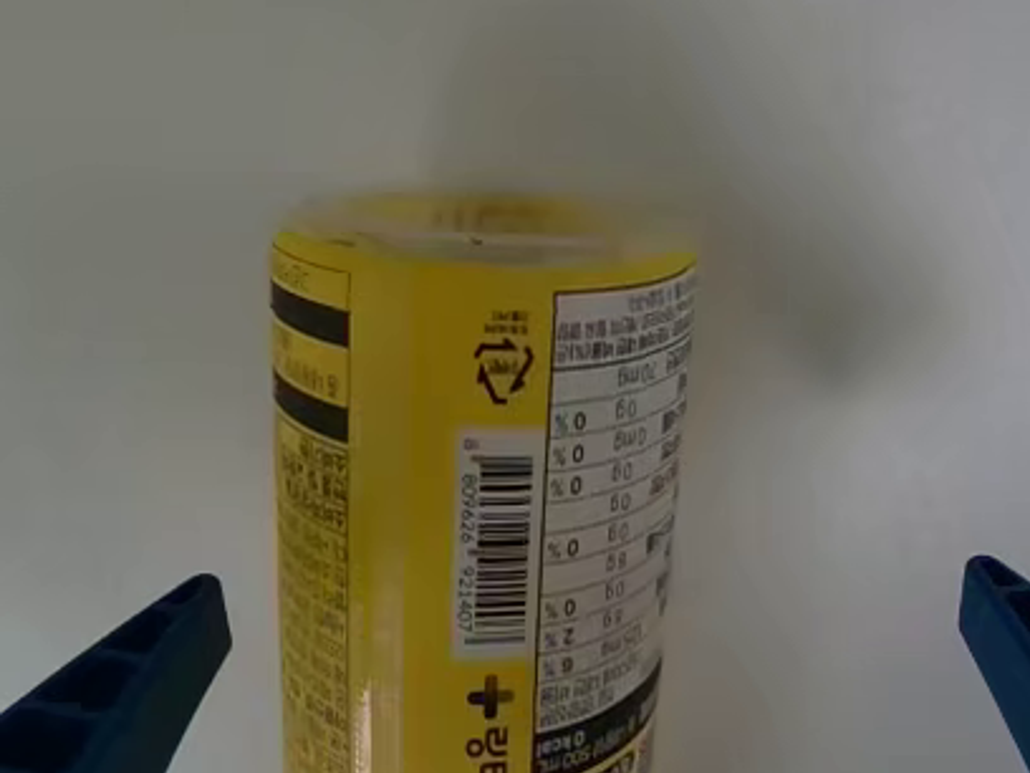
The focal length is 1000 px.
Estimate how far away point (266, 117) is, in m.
0.180
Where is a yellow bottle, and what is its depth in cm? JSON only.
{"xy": [478, 468], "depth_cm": 12.7}
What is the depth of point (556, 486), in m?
0.130
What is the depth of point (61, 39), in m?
0.180
